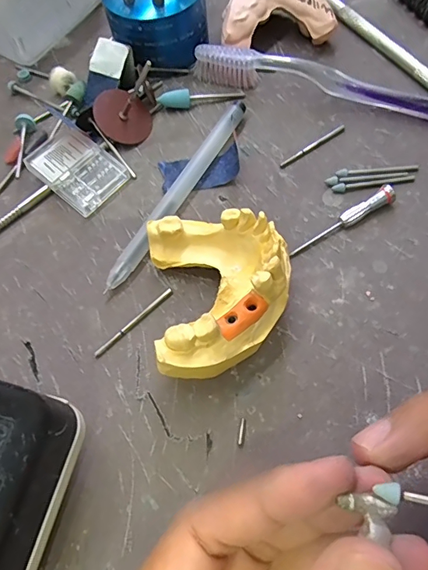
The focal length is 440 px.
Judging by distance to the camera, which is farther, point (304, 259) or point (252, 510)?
point (304, 259)

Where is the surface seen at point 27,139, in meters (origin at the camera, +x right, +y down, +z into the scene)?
(-0.104, -0.081, 0.244)

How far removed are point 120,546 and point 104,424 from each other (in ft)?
0.146

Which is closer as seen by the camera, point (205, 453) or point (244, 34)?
point (205, 453)

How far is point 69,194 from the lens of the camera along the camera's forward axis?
0.225 metres

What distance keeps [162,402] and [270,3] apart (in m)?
0.235

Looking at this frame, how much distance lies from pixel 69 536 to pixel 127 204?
150 mm

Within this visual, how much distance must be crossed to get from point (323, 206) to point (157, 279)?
9.1cm

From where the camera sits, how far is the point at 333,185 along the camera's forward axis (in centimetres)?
22.3

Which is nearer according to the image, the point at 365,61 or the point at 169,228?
the point at 169,228

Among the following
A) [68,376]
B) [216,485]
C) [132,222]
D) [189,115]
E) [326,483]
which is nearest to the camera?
[326,483]

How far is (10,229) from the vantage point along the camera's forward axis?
225 mm

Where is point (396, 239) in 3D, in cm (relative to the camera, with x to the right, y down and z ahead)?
(8.7, -2.2, 20.9)

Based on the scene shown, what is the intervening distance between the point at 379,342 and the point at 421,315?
0.023m

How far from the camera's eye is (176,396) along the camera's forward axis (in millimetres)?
181

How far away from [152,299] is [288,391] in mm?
73

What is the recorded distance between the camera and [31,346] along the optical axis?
7.69 inches

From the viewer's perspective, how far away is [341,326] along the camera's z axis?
0.191 metres

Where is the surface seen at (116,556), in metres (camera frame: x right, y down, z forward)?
(-0.035, 0.098, 0.158)

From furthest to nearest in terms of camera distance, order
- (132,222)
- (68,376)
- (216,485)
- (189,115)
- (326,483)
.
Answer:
(189,115), (132,222), (68,376), (216,485), (326,483)

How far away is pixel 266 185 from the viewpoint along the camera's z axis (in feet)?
0.746

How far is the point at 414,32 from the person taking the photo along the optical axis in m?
0.273

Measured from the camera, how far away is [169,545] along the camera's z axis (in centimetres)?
11.7
